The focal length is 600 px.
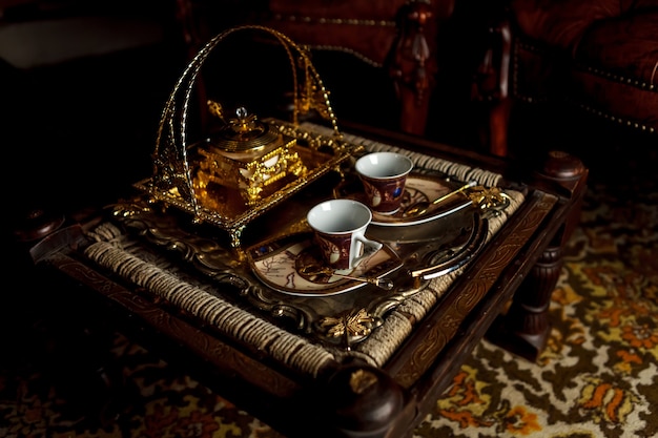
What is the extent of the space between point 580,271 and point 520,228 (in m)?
0.46

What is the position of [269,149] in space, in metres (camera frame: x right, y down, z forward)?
(-0.07, -0.09, 0.75)

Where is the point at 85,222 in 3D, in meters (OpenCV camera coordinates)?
(-0.31, 0.00, 0.76)

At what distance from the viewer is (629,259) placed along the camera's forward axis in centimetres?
112

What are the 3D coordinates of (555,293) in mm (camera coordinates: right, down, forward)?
(397, 131, 1052)

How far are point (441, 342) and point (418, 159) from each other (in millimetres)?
365

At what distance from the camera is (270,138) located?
75 centimetres

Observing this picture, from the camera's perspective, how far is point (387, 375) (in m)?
0.49

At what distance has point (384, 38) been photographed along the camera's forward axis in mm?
1310

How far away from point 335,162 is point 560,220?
0.30 meters

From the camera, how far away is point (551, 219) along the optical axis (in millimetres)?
729

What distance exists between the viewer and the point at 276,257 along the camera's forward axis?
26.5 inches

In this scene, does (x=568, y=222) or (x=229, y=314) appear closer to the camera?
(x=229, y=314)

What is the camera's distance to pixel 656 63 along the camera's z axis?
1017 mm

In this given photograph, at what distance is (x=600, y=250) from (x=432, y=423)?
55 cm

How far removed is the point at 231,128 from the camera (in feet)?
2.48

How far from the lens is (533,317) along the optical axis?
0.90 metres

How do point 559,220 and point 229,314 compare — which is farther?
point 559,220

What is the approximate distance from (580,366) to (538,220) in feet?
1.03

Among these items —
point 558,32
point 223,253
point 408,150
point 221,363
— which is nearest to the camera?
point 221,363

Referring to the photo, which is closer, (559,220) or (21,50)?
(559,220)

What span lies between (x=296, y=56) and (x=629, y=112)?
757 millimetres

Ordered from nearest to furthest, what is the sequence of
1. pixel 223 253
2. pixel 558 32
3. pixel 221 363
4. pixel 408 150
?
pixel 221 363 → pixel 223 253 → pixel 408 150 → pixel 558 32
